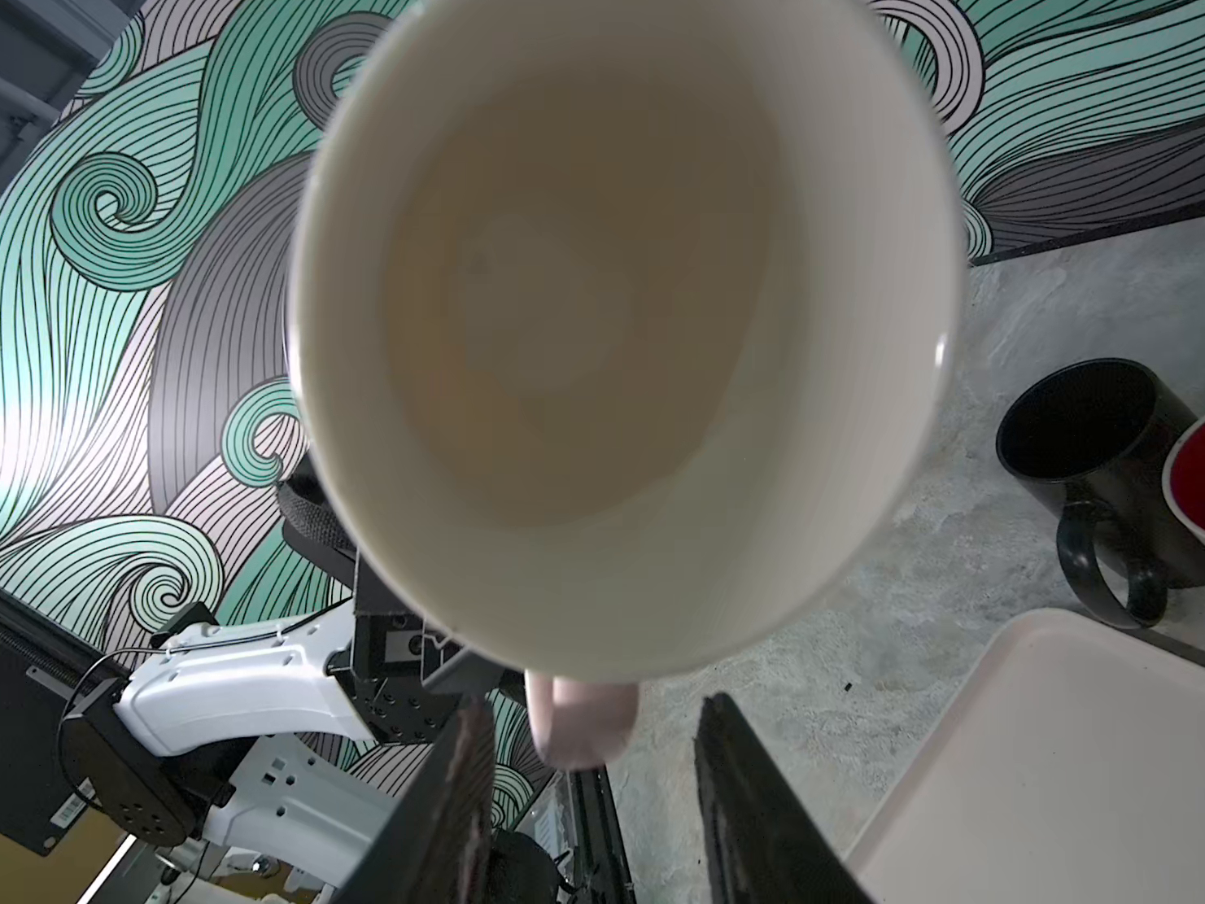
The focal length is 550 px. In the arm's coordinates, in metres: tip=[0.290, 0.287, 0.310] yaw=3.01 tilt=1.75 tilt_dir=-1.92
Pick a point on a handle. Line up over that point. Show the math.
Handle: pixel (578, 722)
Where the gripper would land: (586, 721)
Offset right in the picture ~ 0.000 m
Offset up in the picture ~ -0.003 m
Picture right, in the arm's axes = (cos(yaw), sin(yaw)) = (cos(3.01), sin(3.01)) = (-0.991, 0.131)
Picture up, in the arm's axes = (-sin(yaw), cos(yaw)) = (-0.131, -0.991)
Move = offset right * picture right + offset up * picture up = 0.000 * (-0.991, 0.131) + (-0.003) * (-0.131, -0.991) = (0.000, 0.003) m
New position = tip + move = (0.290, 0.287) + (0.000, 0.003) = (0.290, 0.290) m
Distance to move = sqrt(0.000**2 + 0.003**2) = 0.003 m
Lined up to begin with (within 0.02 m)? 0.003 < 0.02, so yes
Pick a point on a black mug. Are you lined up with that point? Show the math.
Black mug: pixel (1082, 426)
Where the gripper would land: (586, 721)
Offset right in the picture ~ 0.196 m
Offset up in the picture ~ 0.246 m
Picture right, in the arm's axes = (cos(yaw), sin(yaw)) = (cos(3.01), sin(3.01)) = (-0.991, 0.131)
Picture up, in the arm's axes = (-sin(yaw), cos(yaw)) = (-0.131, -0.991)
Move = offset right * picture right + offset up * picture up = 0.196 * (-0.991, 0.131) + 0.246 * (-0.131, -0.991) = (-0.226, -0.218) m
New position = tip + move = (0.290, 0.287) + (-0.226, -0.218) = (0.064, 0.069) m
Distance to move = sqrt((-0.226)**2 + (-0.218)**2) = 0.314 m
Lined up (within 0.02 m)? 0.314 >= 0.02, so no
